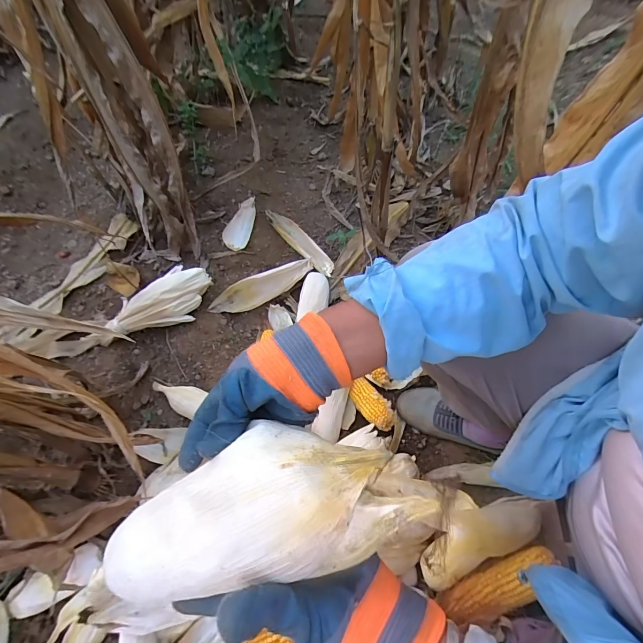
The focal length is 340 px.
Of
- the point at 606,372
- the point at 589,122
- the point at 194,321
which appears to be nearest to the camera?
the point at 606,372

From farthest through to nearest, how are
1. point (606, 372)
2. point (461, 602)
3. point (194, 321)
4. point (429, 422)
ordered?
point (194, 321) > point (429, 422) > point (461, 602) > point (606, 372)

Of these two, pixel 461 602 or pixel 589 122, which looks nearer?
pixel 589 122

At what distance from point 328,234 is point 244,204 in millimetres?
246

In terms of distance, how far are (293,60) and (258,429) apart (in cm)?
150.1

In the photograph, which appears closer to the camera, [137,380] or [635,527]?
[635,527]

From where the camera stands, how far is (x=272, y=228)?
3.038 ft

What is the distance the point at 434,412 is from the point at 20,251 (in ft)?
3.87

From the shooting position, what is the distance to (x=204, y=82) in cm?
102.2

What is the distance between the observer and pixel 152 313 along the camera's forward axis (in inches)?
28.02

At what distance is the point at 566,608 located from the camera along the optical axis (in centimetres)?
26.6

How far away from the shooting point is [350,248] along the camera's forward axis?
87.4 cm

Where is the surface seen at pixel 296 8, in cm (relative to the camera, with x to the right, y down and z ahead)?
(-11.1, -139.4, 149.5)

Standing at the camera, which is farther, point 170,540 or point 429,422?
point 429,422

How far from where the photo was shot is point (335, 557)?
0.21 meters

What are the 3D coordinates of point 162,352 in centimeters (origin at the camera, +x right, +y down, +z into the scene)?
(-35.1, 6.8, 74.2)

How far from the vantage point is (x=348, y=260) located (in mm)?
874

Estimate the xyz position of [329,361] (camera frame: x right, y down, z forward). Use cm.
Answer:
(0.6, 3.1, 25.6)

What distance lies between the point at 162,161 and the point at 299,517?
2.441 ft

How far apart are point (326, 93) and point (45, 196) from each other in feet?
3.42

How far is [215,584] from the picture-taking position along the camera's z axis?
0.23 m

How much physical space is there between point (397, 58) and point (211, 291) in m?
0.59

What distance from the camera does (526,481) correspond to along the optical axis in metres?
0.37
